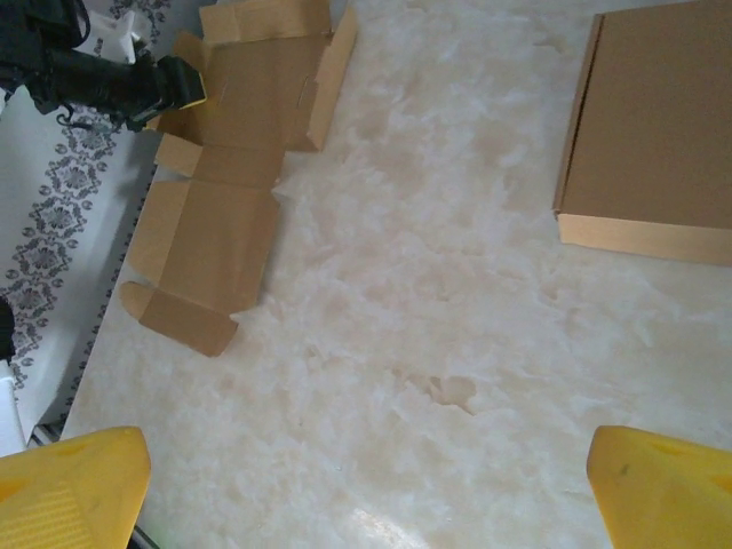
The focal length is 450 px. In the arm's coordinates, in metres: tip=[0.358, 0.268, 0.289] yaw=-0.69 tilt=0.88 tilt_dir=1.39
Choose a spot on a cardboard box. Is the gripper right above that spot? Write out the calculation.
Cardboard box: pixel (644, 188)
Going straight down, the gripper lands at: (561, 421)
Error right in the image ≈ 0.073 m
Error up in the image ≈ 0.142 m
Image right, in the arm's axes = (cos(yaw), sin(yaw)) = (cos(-0.69), sin(-0.69)) = (0.771, -0.637)
Image up, in the arm's axes = (-sin(yaw), cos(yaw)) = (0.637, 0.771)
Move = error right · image right + error up · image up = 0.073 · (0.771, -0.637) + 0.142 · (0.637, 0.771) = (0.147, 0.063) m
New position = tip + move = (0.358, 0.268) + (0.147, 0.063) = (0.505, 0.331) m
Distance to move = √(0.147² + 0.063²) = 0.160 m
Lined up (within 0.02 m)? 0.160 ≥ 0.02, so no
